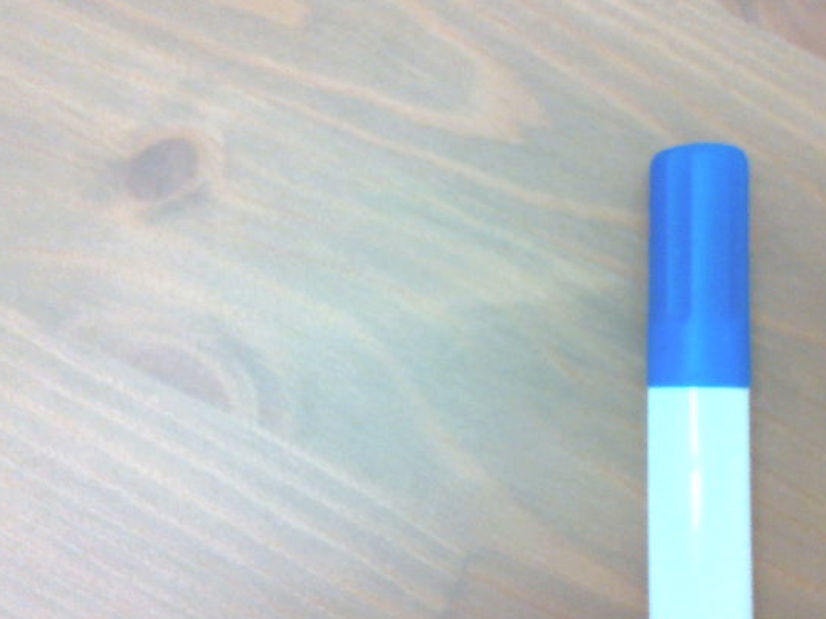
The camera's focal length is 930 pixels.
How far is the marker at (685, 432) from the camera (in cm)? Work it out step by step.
Physical span ≈ 1.5 cm
Endpoints: (648, 433), (748, 432)
Span in the image = √((748 - 648)² + (433 - 432)²) = 100 px
Distance from the camera = focal length · physical span / span in the image = 930 · 1.5 / 100 = 13.9 cm
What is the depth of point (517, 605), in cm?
15.4
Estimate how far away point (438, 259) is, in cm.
15.4
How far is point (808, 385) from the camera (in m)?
0.155
